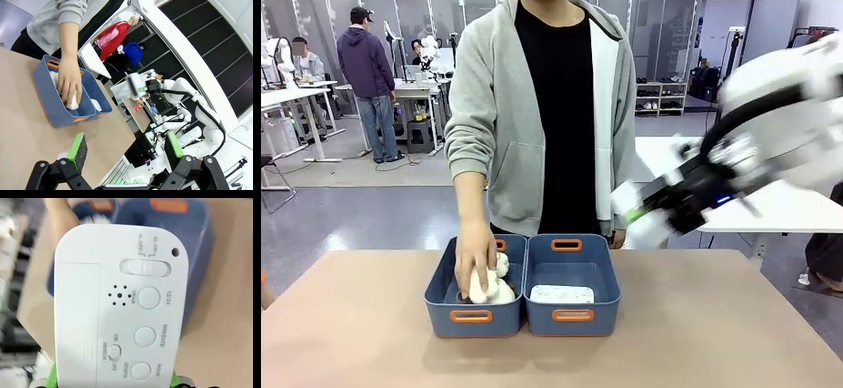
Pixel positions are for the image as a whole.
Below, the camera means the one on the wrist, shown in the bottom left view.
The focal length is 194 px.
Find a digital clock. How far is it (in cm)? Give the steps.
Position in the image: (118, 311)
Edge pixels: (54, 327), (181, 327)
Apparent span = 181 - 54 = 127 px
Physical span ≈ 6.7 cm
Depth = focal length × physical span / apparent span = 194 × 6.7 / 127 = 10.2 cm
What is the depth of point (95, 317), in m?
0.10
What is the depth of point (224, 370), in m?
0.30
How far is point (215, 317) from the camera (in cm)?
32.3
